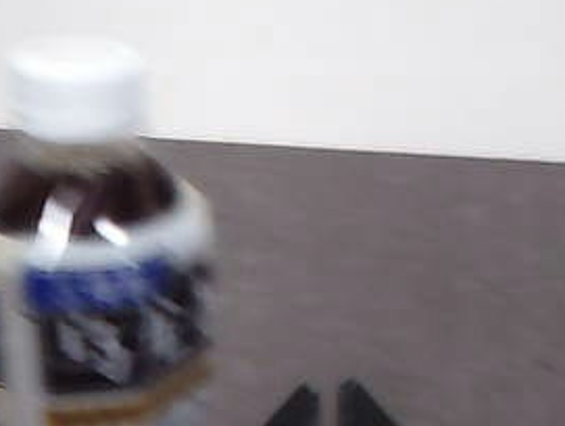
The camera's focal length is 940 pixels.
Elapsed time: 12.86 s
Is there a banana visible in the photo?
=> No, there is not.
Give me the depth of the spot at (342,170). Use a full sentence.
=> The spot at (342,170) sits 70.6 centimetres from the camera.
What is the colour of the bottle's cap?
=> White.
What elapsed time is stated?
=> The stated elapsed time is 12.86 s.
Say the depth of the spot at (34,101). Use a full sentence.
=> The picture puts the spot at (34,101) at a depth of 21.9 centimetres.
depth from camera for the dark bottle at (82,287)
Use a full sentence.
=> The distance from the camera to the dark bottle at (82,287) is 21.4 centimetres.
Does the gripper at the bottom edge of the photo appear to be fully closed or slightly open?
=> Slightly open.
